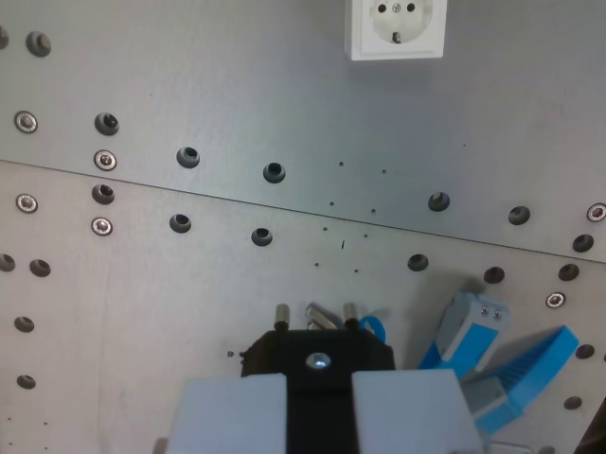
Input: Distance, the white socket at (397,27) to the grey metal plate at (238,85) (cm)? Number only.
Output: 12.6
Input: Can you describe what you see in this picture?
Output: Metal plates dotted with holes and screws, with a white power socket at the top, some blue and grey objects at the lower right, and my gripper at the bottom.
Input: please estimate depth for the white socket at (397,27)
Give it in cm. Number only.
Output: 38.4
Input: Camera-to-pixel (7,391) range (cm)? Number only.
Output: 57.6
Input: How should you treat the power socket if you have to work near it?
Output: Keep metal out of its holes.
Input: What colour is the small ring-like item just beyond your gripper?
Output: Blue
